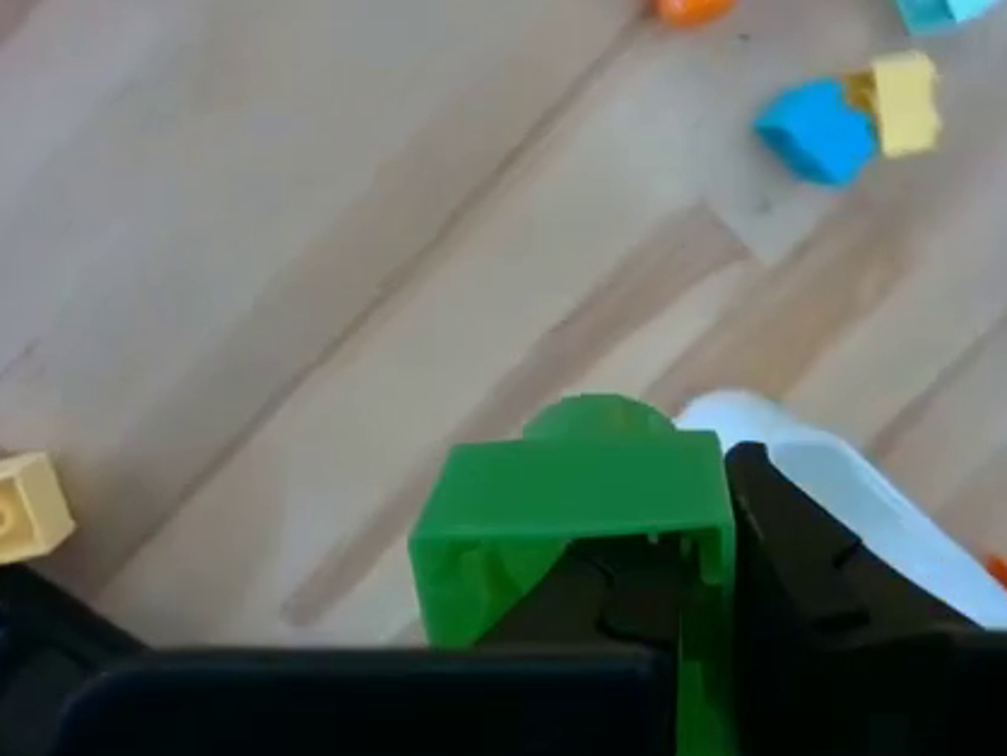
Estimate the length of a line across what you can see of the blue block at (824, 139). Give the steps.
True size ≈ 3.7 cm
Endpoints: (787, 93), (855, 177)
Size in the image = sqrt((855 - 787)^2 + (177 - 93)^2) = 108 px
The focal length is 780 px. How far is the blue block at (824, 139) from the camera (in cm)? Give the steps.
Distance from the camera = focal length * true size / size in the image = 780 * 3.7 / 108 = 26.7 cm
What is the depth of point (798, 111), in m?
0.261
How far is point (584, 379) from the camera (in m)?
0.307
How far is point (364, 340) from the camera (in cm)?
29.3
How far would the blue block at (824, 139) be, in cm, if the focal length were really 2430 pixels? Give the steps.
Distance from the camera = focal length * true size / size in the image = 2430 * 3.7 / 108 = 83.2 cm
